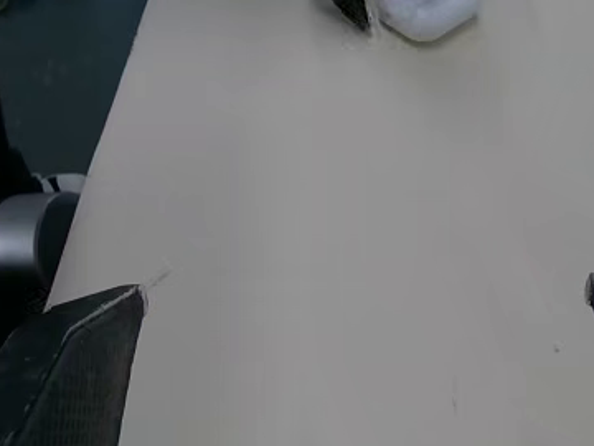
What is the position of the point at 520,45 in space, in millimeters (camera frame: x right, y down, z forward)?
(119, -94, 341)

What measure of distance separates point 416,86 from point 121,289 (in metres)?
0.260

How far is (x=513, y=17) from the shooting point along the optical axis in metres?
0.353

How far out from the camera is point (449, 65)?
336 mm

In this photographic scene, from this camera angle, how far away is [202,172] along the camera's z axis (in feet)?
0.999

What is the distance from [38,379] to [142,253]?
21.5 cm

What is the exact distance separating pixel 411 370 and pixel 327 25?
20.3 centimetres

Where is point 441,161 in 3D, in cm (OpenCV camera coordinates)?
(6.8, -2.9, 30.1)

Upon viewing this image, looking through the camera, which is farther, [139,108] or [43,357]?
[139,108]

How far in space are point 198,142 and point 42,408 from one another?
0.844ft

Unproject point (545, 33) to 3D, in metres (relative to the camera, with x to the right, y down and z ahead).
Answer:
(0.134, -0.102, 0.344)

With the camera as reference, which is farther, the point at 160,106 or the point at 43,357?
the point at 160,106

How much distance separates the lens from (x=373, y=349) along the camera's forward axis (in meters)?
0.246

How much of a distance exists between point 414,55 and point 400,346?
167 millimetres

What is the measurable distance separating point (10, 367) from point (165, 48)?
0.309 metres

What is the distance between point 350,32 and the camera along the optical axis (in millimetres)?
354

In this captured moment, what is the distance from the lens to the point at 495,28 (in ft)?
1.144

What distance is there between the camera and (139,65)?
1.153 feet

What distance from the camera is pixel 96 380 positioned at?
8.1 cm

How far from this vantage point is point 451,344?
0.806 ft
